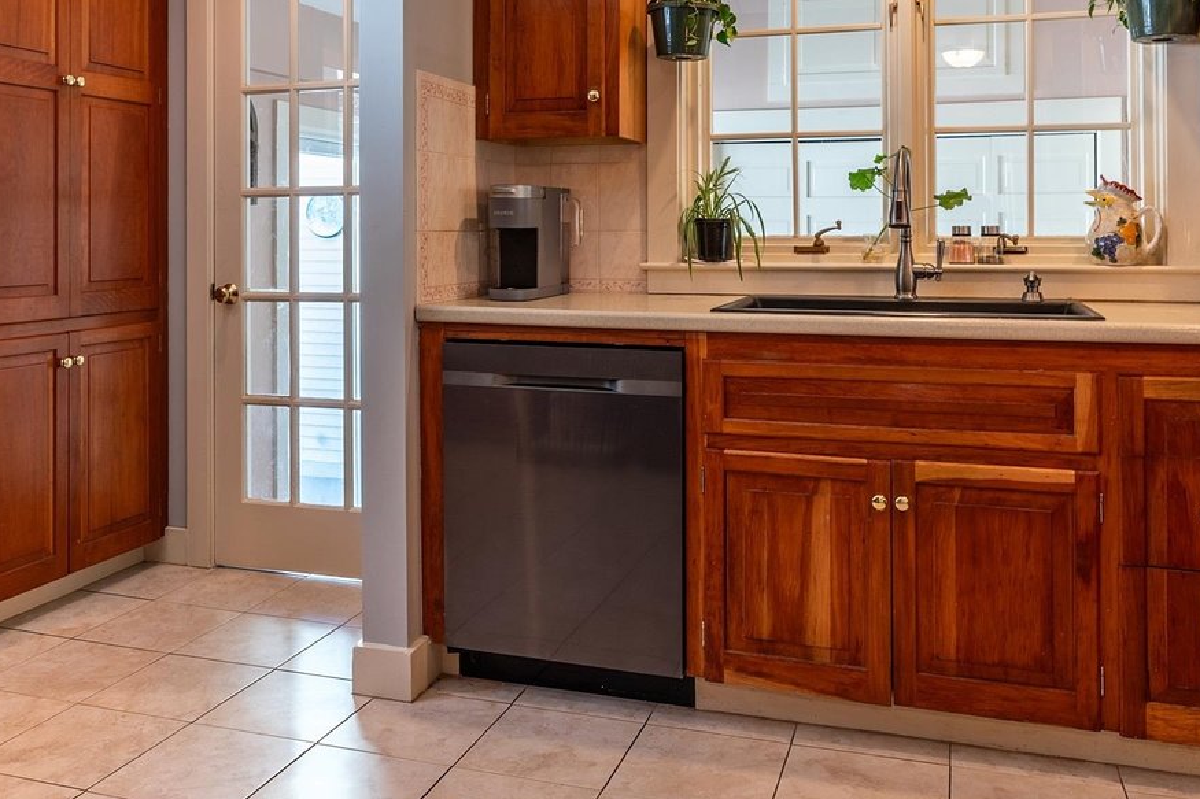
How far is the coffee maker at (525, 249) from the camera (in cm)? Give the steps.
Opposite edges: (530, 185), (530, 299)
Real size ≈ 30.7 cm
Apparent size = 299 - 185 = 114 px
Focal length ≈ 1150 px
Depth = focal length · real size / apparent size = 1150 · 30.7 / 114 = 309.7 cm
